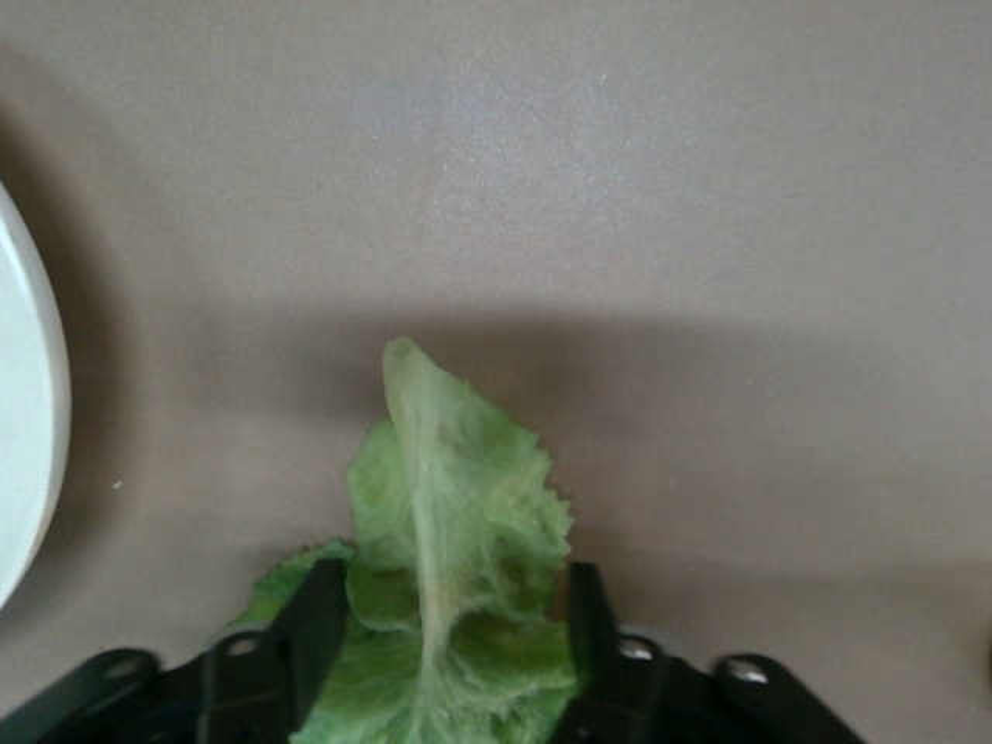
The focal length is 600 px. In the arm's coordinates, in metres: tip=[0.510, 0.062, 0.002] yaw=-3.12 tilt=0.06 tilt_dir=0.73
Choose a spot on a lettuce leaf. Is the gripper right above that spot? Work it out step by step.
Lettuce leaf: at (448, 543)
Where the gripper would land: (460, 592)
Offset right in the image ≈ -0.001 m
Offset up in the image ≈ 0.021 m
Image right, in the arm's axes = (cos(yaw), sin(yaw)) = (cos(-3.12), sin(-3.12)) = (-1.000, -0.022)
Image up, in the arm's axes = (-sin(yaw), cos(yaw)) = (0.022, -1.000)
Move = offset right · image right + offset up · image up = -0.001 · (-1.000, -0.022) + 0.021 · (0.022, -1.000) = (0.001, -0.021) m
Target = tip + move = (0.510, 0.062) + (0.001, -0.021) = (0.511, 0.041) m
Length of the move = √(0.001² + (-0.021)²) = 0.021 m
Lined up (within 0.02 m)? 0.021 ≥ 0.02, so no
